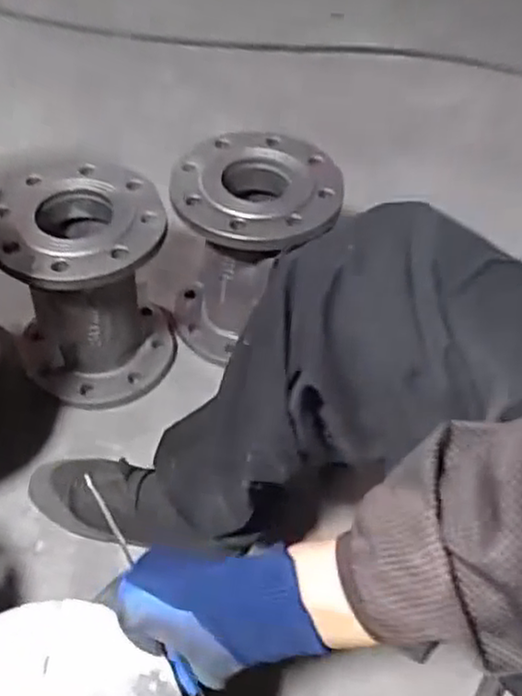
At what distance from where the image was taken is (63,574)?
74.2 cm

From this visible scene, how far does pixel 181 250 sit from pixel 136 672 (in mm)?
759

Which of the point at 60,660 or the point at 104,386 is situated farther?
the point at 104,386

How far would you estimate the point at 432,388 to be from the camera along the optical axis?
1.276 ft

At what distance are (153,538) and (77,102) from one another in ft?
3.120

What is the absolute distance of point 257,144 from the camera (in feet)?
2.916

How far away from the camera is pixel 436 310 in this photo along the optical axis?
1.258ft

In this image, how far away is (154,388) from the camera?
2.957ft

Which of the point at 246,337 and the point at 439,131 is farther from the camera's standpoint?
the point at 439,131

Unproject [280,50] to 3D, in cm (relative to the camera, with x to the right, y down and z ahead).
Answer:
(3.9, -63.1, 159.1)

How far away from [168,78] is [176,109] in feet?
0.193

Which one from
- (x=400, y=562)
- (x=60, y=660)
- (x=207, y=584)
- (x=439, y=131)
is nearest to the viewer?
(x=400, y=562)

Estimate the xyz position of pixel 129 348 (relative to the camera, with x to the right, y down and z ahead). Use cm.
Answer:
(-16.6, 0.1, 90.1)

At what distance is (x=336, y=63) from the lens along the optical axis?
1.585 meters

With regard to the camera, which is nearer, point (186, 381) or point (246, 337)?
point (246, 337)

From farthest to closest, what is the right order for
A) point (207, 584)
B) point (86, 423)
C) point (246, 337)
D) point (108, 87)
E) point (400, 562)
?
point (108, 87), point (86, 423), point (246, 337), point (207, 584), point (400, 562)

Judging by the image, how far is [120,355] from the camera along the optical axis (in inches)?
35.41

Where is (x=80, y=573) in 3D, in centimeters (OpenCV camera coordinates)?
(-19.1, 23.9, 74.0)

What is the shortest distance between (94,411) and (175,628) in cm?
50.4

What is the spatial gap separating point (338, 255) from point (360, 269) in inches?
0.62

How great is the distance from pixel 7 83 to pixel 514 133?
932 mm

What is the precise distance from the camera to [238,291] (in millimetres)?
917

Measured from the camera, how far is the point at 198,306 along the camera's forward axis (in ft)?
3.261
